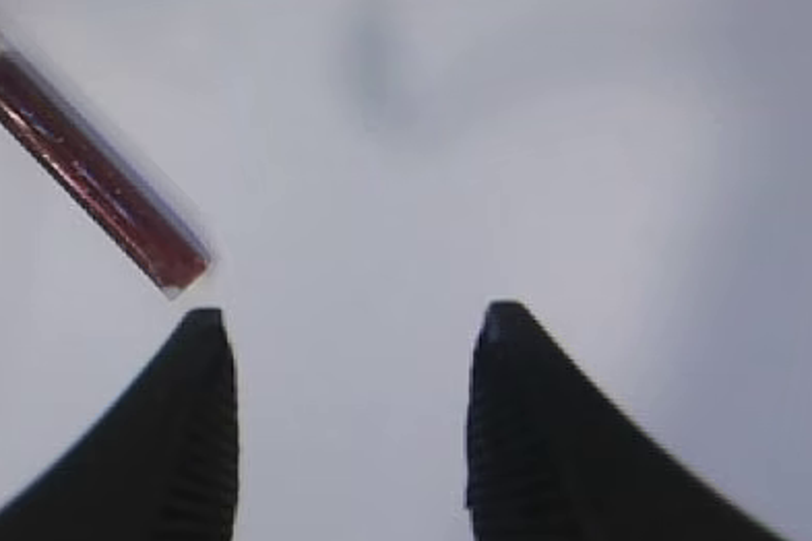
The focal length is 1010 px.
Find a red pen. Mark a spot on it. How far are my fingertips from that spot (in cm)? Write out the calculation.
Where the fingertips would meet: pixel (346, 335), depth ≈ 12.1 cm
Red pen: pixel (27, 108), depth ≈ 29.8 cm
Ahead = object depth - fingertip depth = 29.8 - 12.1 = 17.7 cm
Right of the fingertips ≈ -9.5 cm
Down from the fingertips ≈ -3.0 cm
Straight-line distance = sqrt(ahead^2 + right^2 + down^2) = sqrt(17.7^2 + (-9.5)^2 + (-3.0)^2) = 20.3 cm
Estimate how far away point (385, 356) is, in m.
0.29
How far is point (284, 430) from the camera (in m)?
0.31
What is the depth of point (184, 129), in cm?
29.6
